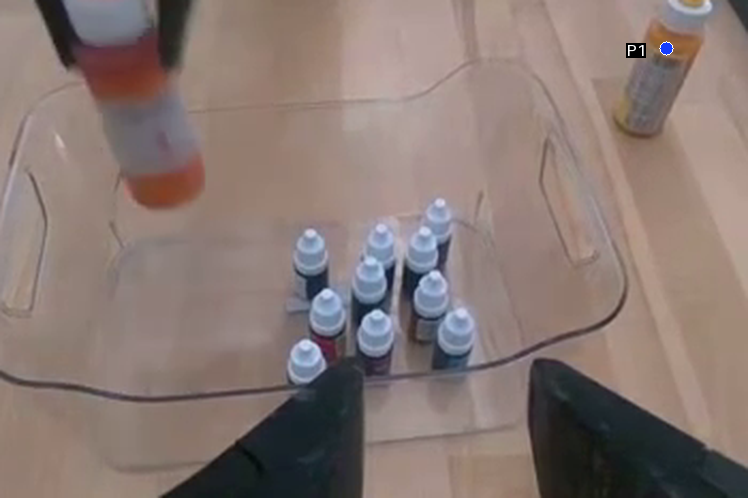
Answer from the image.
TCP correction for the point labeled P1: 0.172 m to the right, then 0.048 m up.
